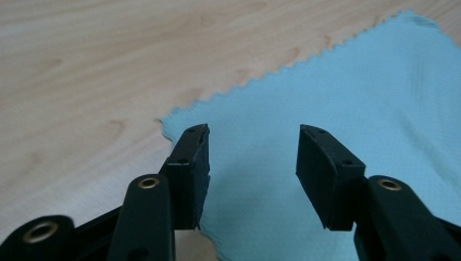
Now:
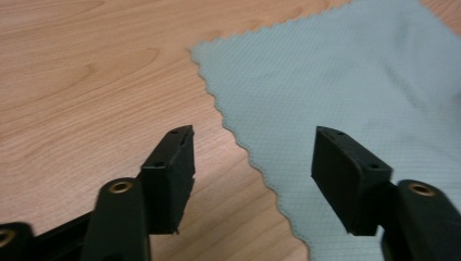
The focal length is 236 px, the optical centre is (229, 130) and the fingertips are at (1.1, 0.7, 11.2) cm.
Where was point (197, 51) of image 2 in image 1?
[170, 122]
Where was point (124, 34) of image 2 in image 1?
[82, 103]
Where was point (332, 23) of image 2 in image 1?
[335, 66]
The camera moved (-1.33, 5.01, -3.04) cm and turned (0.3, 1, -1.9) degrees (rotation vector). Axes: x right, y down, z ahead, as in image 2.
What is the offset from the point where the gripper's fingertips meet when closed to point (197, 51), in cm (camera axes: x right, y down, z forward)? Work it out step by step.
Same point in image 1: (170, 122)
Lens distortion: small
Without the rotation = (170, 122) rotated by (-0.3, -1, 1.9) degrees = (166, 121)
Shift in y = 121 - 51 = 70 px
Pixels from centre = 121 - 130 = -9 px
Depth = (focal length · move down - pixels from centre · move ahead) / shift = (236 · 5.01 - (-9) · (-3.04)) / 70 = (1182.36 - 27.36) / 70 = 1155 / 70 = 16.5 cm
Right of the camera = (x - centre x) · depth / focal length = (197 - 229) · 16.5 / 236 = -2.2 cm
Down from the camera = (y - centre y) · depth / focal length = (51 - 130) · 16.5 / 236 = -5.5 cm
From the fingertips = (right, down, depth) - fingertips = (-2.2, -5.5, 16.5) - (1.1, 0.7, 11.2) = (-3.3, -6.2, 5.3) cm
Between the fingers? no
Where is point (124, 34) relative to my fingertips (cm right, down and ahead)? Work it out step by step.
Same point in image 1: (82, 103)
Lens distortion: small
Without the rotation = (82, 103) rotated by (-0.3, -1, 1.9) degrees = (77, 99)
Shift in y = 99 - 34 = 65 px
Pixels from centre = 99 - 130 = -31 px
Depth = (focal length · move down - pixels from centre · move ahead) / shift = (236 · 5.01 - (-31) · (-3.04)) / 65 = (1182.36 - 94.24) / 65 = 1088.12 / 65 = 16.7 cm
Right of the camera = (x - centre x) · depth / focal length = (124 - 229) · 16.7 / 236 = -7.4 cm
Down from the camera = (y - centre y) · depth / focal length = (34 - 130) · 16.7 / 236 = -6.8 cm
From the fingertips = (right, down, depth) - fingertips = (-7.4, -6.8, 16.7) - (1.1, 0.7, 11.2) = (-8.5, -7.5, 5.5) cm
Between the fingers? no
